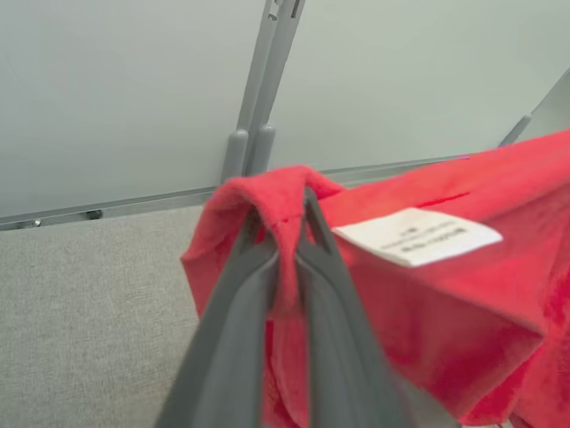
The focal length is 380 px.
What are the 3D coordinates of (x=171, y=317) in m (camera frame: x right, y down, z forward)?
(-0.093, 0.085, 0.314)

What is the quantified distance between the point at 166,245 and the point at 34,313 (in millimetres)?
117

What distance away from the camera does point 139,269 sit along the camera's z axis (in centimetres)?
33.2

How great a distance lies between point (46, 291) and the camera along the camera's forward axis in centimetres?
30.0

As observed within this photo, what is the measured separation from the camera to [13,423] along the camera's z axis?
0.242 meters

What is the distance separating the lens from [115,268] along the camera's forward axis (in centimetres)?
32.7

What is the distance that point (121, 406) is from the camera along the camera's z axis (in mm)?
266

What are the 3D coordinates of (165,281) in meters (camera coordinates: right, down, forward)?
(-0.105, 0.059, 0.331)

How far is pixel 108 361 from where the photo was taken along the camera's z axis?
0.922ft

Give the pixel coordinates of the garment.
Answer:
(510, 259)

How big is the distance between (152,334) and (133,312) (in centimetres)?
2.5

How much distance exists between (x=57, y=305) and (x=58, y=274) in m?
0.029

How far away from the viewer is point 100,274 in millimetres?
320

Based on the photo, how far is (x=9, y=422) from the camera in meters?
0.242

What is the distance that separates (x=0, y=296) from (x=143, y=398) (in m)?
0.140
